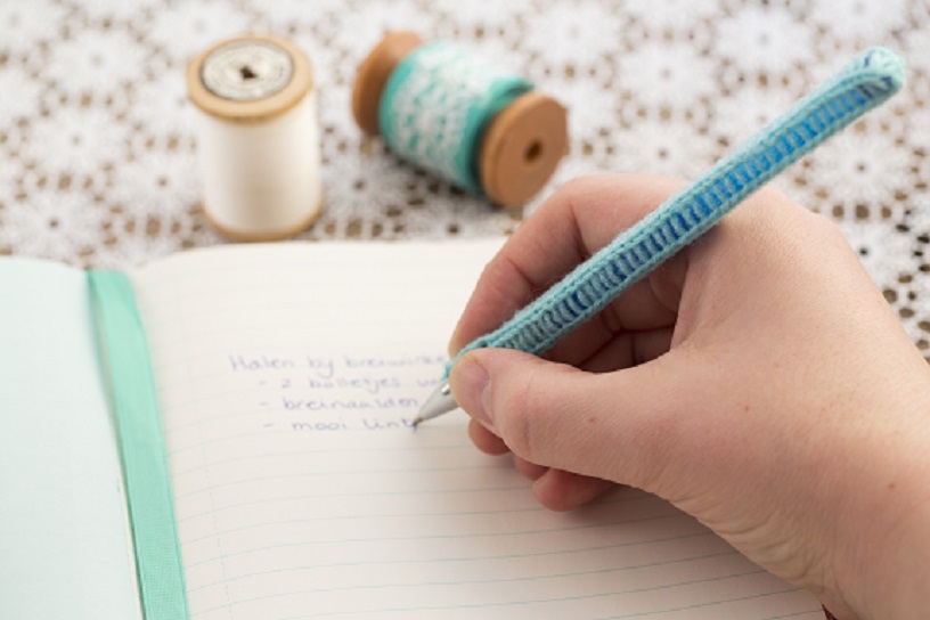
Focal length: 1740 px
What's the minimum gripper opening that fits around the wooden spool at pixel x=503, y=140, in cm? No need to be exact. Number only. 3
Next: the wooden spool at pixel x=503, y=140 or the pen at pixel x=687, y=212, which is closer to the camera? pen
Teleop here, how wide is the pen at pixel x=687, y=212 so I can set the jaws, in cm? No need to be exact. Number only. 1
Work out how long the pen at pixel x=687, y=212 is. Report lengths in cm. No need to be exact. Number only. 13
